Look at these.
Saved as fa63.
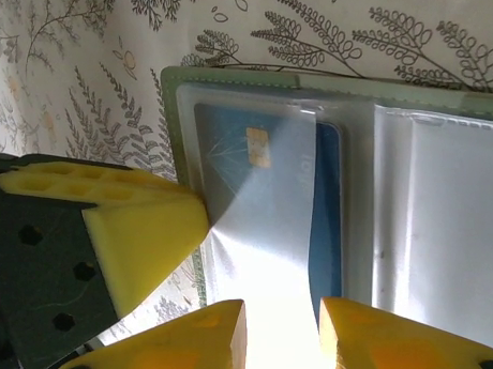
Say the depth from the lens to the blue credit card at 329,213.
4.1in
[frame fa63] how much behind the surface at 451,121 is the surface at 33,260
1.8in
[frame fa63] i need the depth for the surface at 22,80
11.0in
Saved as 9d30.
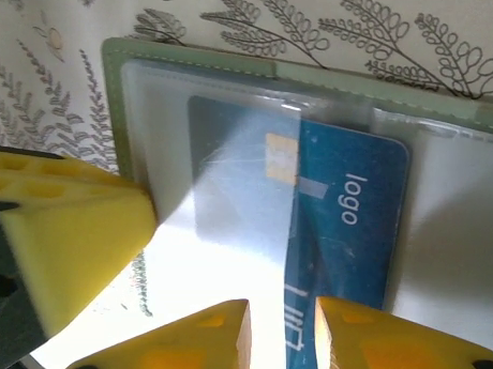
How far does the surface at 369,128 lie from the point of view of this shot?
3.2in
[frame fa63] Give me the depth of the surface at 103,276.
4.9in
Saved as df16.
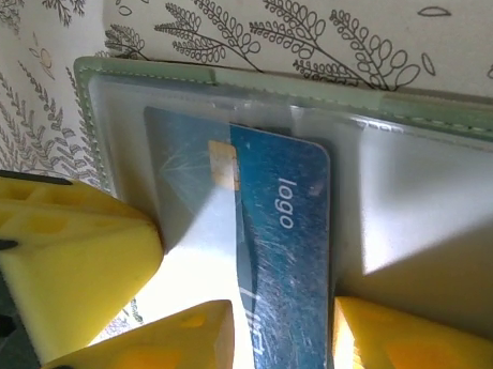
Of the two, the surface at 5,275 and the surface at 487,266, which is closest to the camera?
The surface at 487,266
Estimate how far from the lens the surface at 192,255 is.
4.9in
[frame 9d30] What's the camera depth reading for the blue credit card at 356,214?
3.6in
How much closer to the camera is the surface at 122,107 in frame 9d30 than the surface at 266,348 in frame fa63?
1.3in
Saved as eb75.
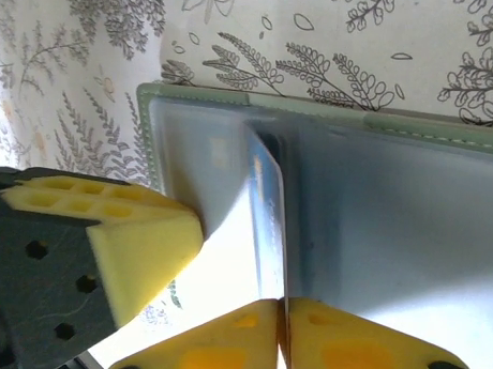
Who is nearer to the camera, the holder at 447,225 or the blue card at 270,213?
The holder
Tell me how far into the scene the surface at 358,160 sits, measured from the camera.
4.2in
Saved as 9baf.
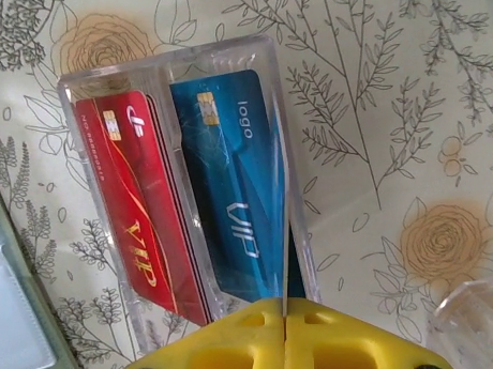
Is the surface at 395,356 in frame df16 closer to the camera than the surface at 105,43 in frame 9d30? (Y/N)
Y
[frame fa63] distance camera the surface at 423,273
3.6in
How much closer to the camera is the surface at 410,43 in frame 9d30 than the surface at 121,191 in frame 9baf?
3.5in
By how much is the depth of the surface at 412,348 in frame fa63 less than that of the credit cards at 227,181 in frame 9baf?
2.4in
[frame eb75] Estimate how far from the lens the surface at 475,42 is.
3.1in
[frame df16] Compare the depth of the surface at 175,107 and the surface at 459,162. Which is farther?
The surface at 175,107
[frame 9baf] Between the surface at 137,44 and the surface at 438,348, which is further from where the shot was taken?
The surface at 438,348
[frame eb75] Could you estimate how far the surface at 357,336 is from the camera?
2.8in
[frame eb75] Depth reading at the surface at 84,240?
5.0in
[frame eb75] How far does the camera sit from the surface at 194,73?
5.8in
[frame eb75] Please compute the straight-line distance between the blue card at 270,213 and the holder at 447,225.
2.0in
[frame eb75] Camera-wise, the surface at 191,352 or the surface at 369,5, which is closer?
The surface at 191,352
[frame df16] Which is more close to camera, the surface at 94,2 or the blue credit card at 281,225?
The blue credit card at 281,225
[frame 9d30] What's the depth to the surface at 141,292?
7.0in
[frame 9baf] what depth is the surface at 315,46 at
6.7in
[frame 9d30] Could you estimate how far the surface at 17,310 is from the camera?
4.1in
